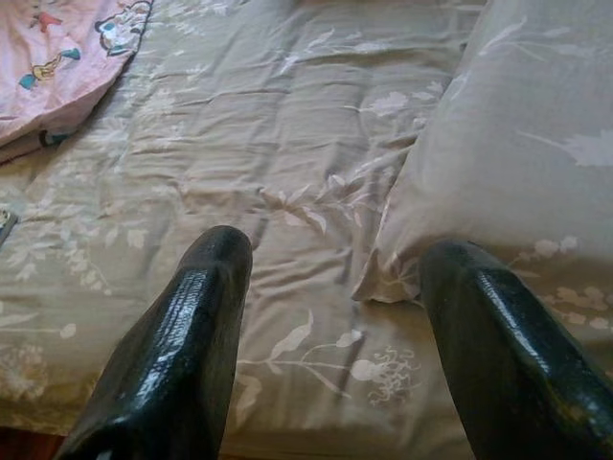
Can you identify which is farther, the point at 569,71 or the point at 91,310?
the point at 91,310

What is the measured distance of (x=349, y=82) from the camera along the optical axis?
0.656 meters

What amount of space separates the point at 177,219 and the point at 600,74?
1.823 feet

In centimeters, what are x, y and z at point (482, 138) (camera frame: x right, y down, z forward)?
(19.2, -9.9, 40.7)

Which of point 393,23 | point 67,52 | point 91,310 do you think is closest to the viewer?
point 91,310

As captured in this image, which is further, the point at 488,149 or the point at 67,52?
the point at 67,52

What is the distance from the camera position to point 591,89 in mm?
409

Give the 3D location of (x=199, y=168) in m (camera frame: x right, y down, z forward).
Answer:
(-0.166, -0.099, 0.609)

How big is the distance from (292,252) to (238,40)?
1.714ft

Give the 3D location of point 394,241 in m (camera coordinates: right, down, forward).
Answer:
(0.093, 0.012, 0.394)

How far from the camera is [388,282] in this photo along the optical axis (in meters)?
0.406

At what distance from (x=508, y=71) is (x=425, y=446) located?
43.9 centimetres

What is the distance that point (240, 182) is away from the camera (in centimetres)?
57.5

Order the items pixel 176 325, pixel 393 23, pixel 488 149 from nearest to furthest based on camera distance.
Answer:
pixel 176 325
pixel 488 149
pixel 393 23

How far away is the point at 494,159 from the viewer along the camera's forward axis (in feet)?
1.264

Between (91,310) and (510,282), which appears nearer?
(510,282)

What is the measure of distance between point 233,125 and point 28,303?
0.400 metres

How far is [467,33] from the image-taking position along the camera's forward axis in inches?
25.71

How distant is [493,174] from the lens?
1.229 feet

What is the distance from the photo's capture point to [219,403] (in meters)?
0.072

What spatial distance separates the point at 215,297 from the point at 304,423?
38.8 centimetres

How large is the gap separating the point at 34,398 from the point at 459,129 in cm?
62.0

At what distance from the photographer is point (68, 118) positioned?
0.692 metres
